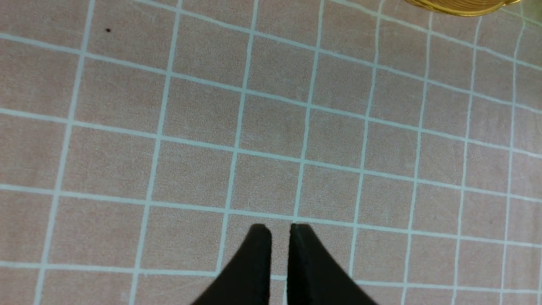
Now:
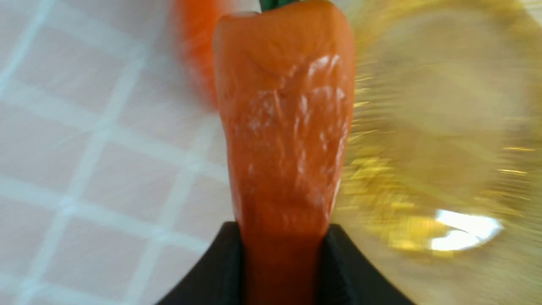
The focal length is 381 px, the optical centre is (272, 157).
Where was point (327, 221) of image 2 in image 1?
moved
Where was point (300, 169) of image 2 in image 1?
out of view
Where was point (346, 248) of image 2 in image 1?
on the gripper
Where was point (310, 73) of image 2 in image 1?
out of view
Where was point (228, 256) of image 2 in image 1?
on the gripper
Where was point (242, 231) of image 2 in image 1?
on the gripper
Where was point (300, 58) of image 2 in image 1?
out of view
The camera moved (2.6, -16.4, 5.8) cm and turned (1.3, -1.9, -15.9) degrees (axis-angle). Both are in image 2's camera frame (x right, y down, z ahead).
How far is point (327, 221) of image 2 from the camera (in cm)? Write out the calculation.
Match in image 1: it moved, so can't triangulate
Estimated depth ≈ 10.2 cm
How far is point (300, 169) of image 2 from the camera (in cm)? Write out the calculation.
Match in image 1: out of view, so can't triangulate
Estimated depth ≈ 9.2 cm
